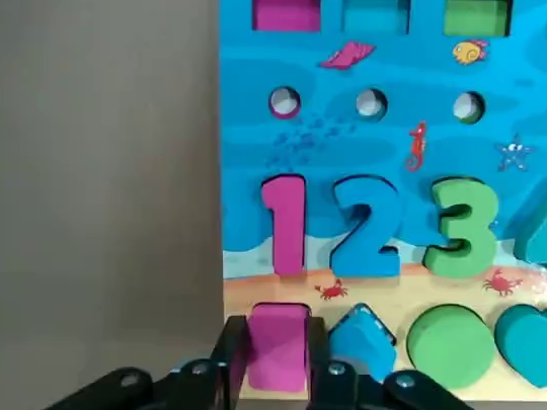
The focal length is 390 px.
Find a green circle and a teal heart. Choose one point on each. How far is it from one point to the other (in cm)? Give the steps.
Green circle: at (448, 340), depth ≈ 15.7 cm
Teal heart: at (541, 338), depth ≈ 15.6 cm
Difference across the image ≈ 3.7 cm
Depth difference = 15.7 − 15.6 = 0.1 cm
Straight-line distance = √(difference across the image² + depth difference²) = √(3.7² + 0.1²) = 3.7 cm
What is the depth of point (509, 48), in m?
0.142
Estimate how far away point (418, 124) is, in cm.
14.6
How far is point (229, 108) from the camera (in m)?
0.145
